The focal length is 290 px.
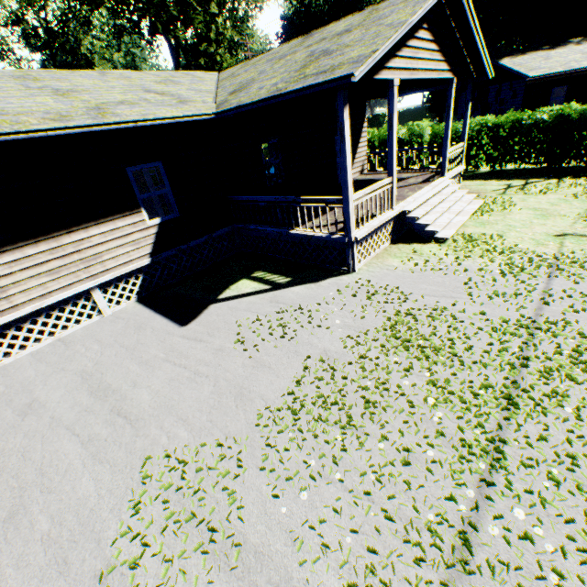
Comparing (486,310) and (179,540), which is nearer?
(179,540)

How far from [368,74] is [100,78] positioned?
9180 mm

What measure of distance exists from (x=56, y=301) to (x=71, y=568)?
6.02 m

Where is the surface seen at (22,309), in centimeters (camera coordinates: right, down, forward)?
(-635, 38, 687)

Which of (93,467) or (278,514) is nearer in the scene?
(278,514)

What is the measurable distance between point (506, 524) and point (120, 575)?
398 cm

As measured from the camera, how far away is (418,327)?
18.9 ft

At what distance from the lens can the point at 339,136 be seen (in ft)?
21.8

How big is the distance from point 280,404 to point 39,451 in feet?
12.5

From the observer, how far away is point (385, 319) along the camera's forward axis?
20.2 ft

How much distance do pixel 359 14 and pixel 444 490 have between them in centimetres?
1265

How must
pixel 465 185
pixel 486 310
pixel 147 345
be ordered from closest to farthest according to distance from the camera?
pixel 486 310 → pixel 147 345 → pixel 465 185

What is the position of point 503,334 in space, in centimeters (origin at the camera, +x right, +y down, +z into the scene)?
(375, 73, 522)

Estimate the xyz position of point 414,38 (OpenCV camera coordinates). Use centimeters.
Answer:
(325, -688, 791)

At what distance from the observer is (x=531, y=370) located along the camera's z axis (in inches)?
177

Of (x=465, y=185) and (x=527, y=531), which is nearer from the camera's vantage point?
(x=527, y=531)

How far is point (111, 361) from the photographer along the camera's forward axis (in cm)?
635

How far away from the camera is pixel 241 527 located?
3.26 m

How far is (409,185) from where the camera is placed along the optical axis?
12328mm

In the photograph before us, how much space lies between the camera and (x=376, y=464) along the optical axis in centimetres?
363

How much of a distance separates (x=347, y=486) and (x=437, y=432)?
1.38 meters

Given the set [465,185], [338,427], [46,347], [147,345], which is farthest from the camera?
[465,185]

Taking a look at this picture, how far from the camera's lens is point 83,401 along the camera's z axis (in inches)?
213
